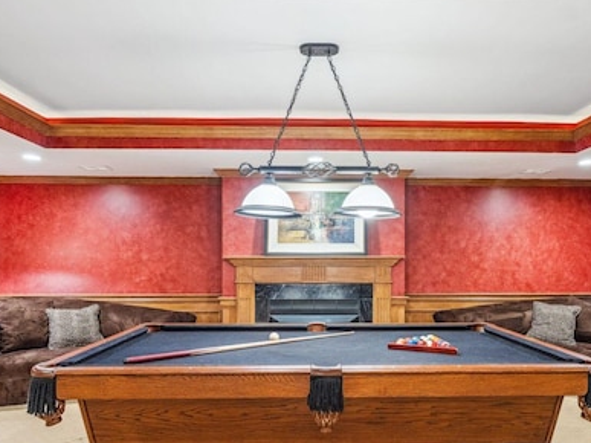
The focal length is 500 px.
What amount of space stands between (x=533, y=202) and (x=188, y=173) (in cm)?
441

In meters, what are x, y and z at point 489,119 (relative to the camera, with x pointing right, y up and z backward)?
(1.92, 0.99, -4.94)

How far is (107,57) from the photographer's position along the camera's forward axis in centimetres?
355

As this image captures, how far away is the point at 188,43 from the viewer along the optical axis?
131 inches

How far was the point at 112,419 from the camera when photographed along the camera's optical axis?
248 cm

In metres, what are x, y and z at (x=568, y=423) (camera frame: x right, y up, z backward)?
(2.39, -1.77, -4.16)

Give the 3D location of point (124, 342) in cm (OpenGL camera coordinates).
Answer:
(-110, -79, -326)

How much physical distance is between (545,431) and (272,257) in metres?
3.82

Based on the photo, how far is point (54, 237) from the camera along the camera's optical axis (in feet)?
21.1

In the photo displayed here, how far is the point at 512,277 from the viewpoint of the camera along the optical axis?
632 cm

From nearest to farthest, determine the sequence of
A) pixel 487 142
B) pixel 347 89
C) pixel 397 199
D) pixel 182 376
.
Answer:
pixel 182 376 → pixel 347 89 → pixel 487 142 → pixel 397 199

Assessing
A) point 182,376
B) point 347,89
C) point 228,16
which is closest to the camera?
point 182,376

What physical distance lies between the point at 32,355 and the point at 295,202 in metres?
3.23

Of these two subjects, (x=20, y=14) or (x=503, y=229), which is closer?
(x=20, y=14)

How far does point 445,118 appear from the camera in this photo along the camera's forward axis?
16.1 ft

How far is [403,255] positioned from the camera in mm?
5945

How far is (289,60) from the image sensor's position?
3545 millimetres

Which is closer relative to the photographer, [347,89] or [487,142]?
[347,89]

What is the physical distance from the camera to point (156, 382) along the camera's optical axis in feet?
7.68

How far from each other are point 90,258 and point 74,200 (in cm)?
76

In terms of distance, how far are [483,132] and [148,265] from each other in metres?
4.25

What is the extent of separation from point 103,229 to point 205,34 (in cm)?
396
